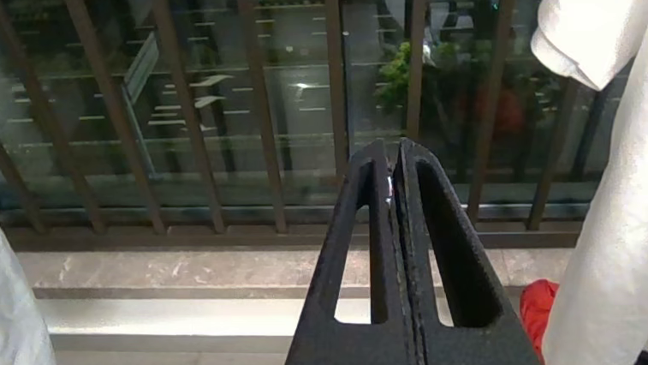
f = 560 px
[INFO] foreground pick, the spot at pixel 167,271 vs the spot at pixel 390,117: the spot at pixel 390,117
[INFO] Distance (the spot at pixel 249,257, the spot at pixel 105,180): 0.35 m
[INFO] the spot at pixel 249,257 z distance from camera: 1.23 m
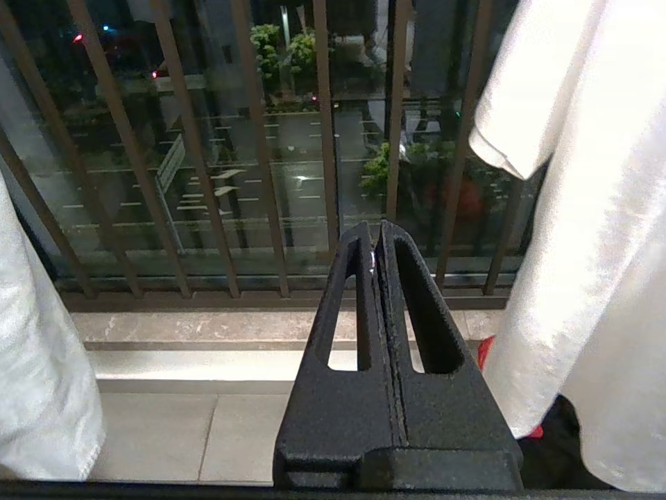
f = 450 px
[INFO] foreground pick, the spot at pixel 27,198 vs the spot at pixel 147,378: the spot at pixel 27,198
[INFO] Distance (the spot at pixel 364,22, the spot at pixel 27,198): 0.89 m
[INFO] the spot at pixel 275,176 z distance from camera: 1.01 m
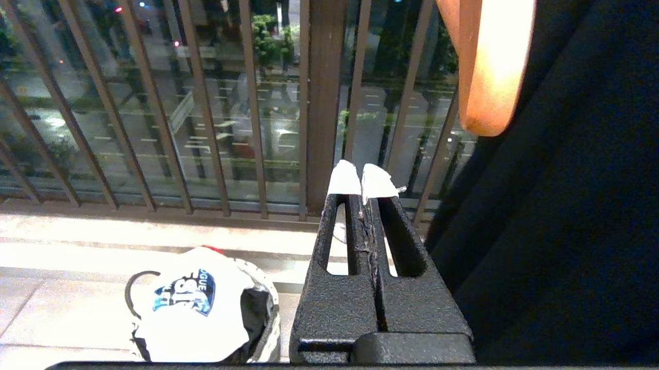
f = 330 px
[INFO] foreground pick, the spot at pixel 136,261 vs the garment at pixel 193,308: the garment at pixel 193,308
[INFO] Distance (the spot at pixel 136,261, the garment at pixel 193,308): 0.65 m
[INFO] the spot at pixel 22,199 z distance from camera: 1.22 m
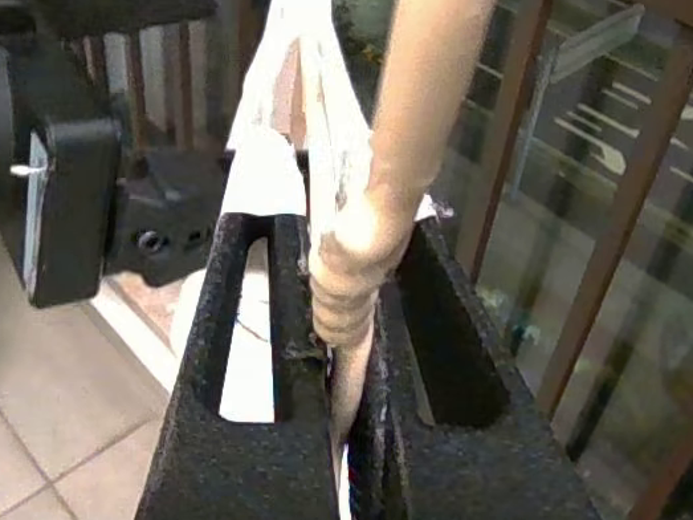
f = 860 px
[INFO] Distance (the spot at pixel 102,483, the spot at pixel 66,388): 0.21 m
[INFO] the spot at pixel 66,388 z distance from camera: 1.57 m
